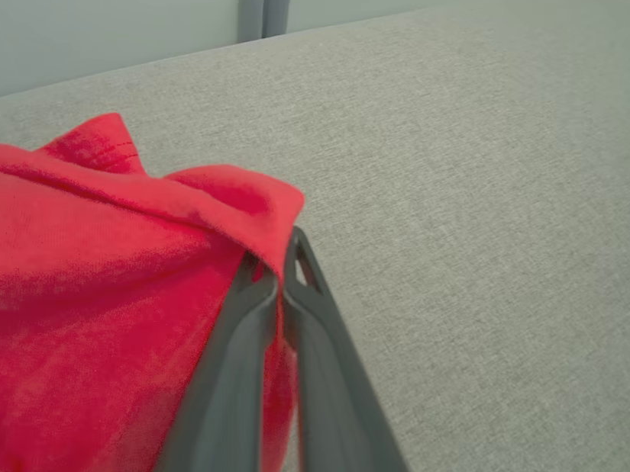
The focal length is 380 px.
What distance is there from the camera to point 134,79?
0.246m

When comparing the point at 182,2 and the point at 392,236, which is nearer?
the point at 392,236

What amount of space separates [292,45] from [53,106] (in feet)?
0.611

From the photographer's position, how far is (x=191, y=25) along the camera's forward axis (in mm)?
518

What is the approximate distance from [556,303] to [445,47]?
0.732 feet

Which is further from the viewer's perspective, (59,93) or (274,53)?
(274,53)

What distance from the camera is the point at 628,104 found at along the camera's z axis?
340 millimetres

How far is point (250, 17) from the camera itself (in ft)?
1.737

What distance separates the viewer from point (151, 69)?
0.255 metres

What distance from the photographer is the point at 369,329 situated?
203mm

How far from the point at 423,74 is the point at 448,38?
0.064 meters

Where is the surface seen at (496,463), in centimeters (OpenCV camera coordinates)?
(8.8, 11.2, 19.6)

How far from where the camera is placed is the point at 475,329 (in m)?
0.217

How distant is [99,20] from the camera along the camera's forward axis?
439mm

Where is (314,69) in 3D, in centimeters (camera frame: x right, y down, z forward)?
(-0.1, -13.0, 28.2)

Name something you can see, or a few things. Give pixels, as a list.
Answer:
- red garment (27,274)

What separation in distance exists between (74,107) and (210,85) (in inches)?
3.71

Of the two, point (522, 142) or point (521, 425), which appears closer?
point (521, 425)
